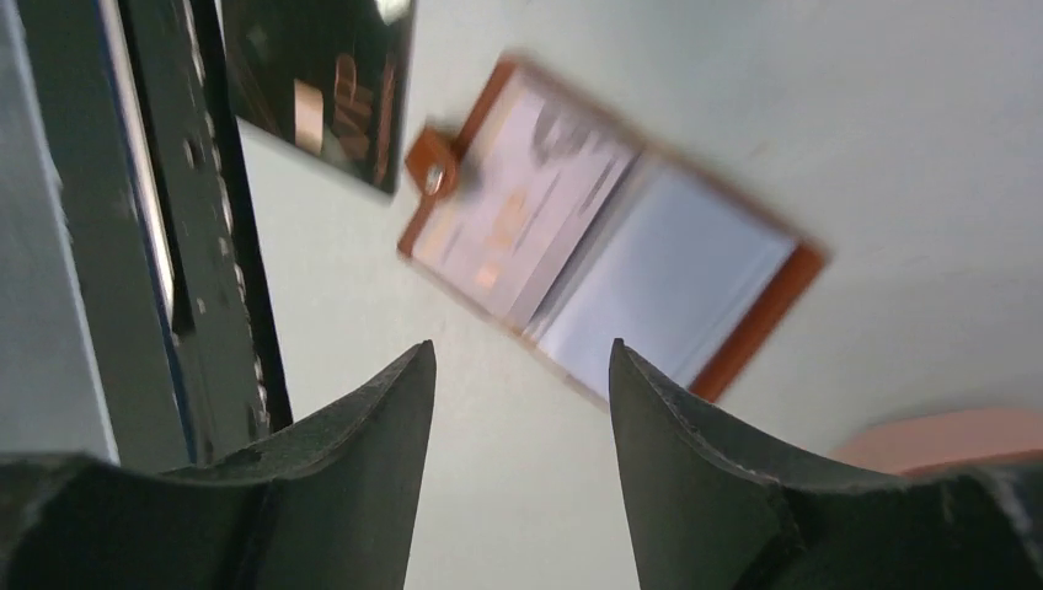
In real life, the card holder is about 17.0 centimetres long.
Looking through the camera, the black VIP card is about 25.9 centimetres away.
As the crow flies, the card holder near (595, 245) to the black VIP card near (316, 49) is 16.9 centimetres.
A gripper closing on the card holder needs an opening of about 10.1 centimetres.
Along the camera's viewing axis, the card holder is 22.3 centimetres out.
